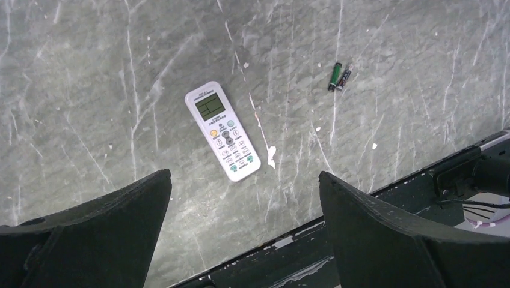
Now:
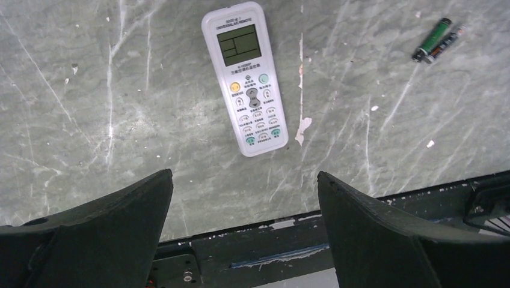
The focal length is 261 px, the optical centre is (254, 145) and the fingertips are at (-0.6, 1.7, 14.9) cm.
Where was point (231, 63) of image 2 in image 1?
[207, 118]
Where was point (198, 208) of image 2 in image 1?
[209, 239]
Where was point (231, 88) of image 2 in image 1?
[211, 134]
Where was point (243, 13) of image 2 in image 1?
[208, 88]
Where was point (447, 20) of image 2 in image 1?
[338, 64]
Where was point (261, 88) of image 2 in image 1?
[231, 130]
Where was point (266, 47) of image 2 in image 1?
[227, 104]
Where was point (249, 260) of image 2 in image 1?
[265, 286]
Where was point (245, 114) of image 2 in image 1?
[224, 149]
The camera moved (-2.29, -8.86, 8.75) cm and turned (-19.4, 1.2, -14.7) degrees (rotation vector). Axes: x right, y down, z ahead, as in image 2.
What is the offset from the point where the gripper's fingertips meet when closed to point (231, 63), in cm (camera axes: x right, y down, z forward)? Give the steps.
Same point in image 1: (207, 118)
Lens distortion: small
Corrected for the turn = (207, 118) rotated by (19.4, -1.2, 14.7) degrees = (217, 9)
Disparity in y = 9 - 63 = -54 px
Pixels from centre = 9 - 145 = -136 px
Depth = (focal length * move down - pixels from centre * move ahead) / disparity = (261 * (-8.86) - (-136) * 8.75) / (-54) = (-2312.46 - (-1190)) / (-54) = -1122.46 / (-54) = 20.8 cm
Right of the camera = (x - centre x) * depth / focal length = (231 - 254) * 20.8 / 261 = -1.8 cm
Down from the camera = (y - centre y) * depth / focal length = (63 - 145) * 20.8 / 261 = -6.5 cm
From the fingertips = (right, down, depth) - fingertips = (-1.8, -6.5, 20.8) - (-0.6, 1.7, 14.9) = (-1.2, -8.2, 5.9) cm
If I closed now, would that point be between the fingertips? no
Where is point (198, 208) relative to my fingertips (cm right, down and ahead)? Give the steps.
Same point in image 1: (209, 239)
Lens distortion: small
Corrected for the turn = (209, 239) rotated by (19.4, -1.2, 14.7) degrees = (196, 134)
Disparity in y = 134 - 208 = -74 px
Pixels from centre = 134 - 145 = -11 px
Depth = (focal length * move down - pixels from centre * move ahead) / disparity = (261 * (-8.86) - (-11) * 8.75) / (-74) = (-2312.46 - (-96.25)) / (-74) = -2216.21 / (-74) = 29.9 cm
Right of the camera = (x - centre x) * depth / focal length = (198 - 254) * 29.9 / 261 = -6.4 cm
Down from the camera = (y - centre y) * depth / focal length = (208 - 145) * 29.9 / 261 = 7.2 cm
From the fingertips = (right, down, depth) - fingertips = (-6.4, 7.2, 29.9) - (-0.6, 1.7, 14.9) = (-5.8, 5.5, 15.0) cm
If I closed now, would that point be between the fingertips? no
